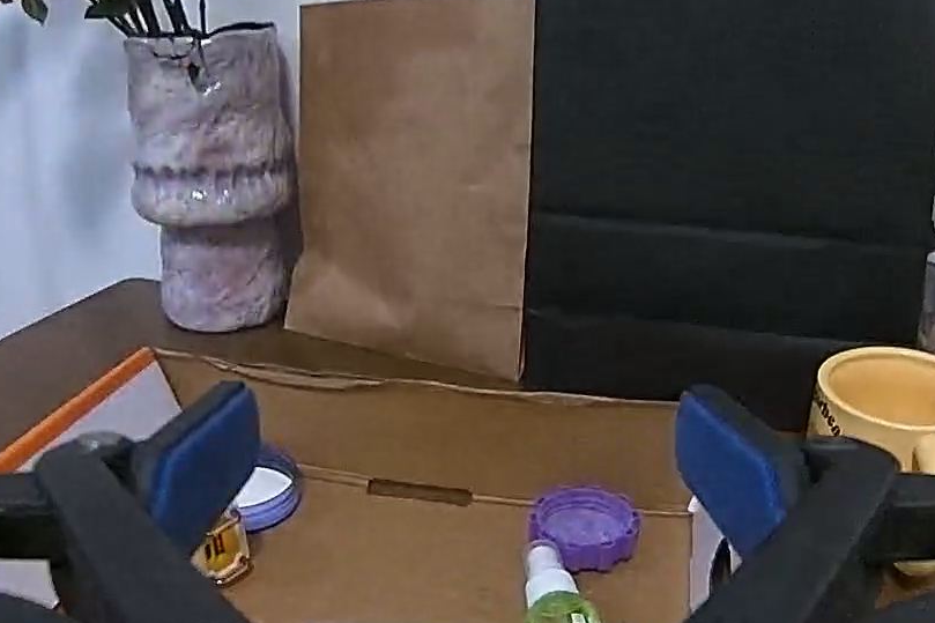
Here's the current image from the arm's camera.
<question>check: width of the vase at column 214, row 146 < 0.25 meters?
Options: Yes | No</question>
<answer>Yes</answer>
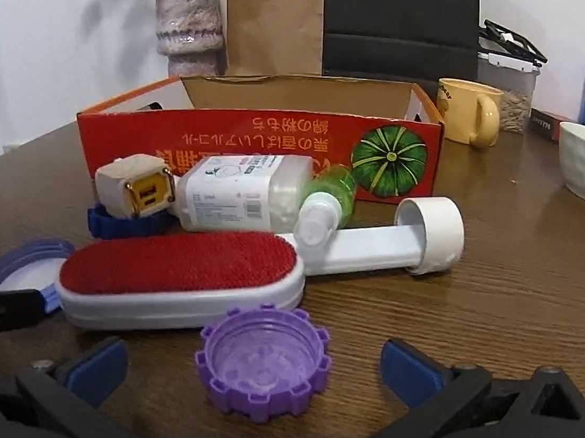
<question>check: width of the purple cap at column 262, row 361 < 0.1 meters?
Options: No | Yes</question>
<answer>Yes</answer>
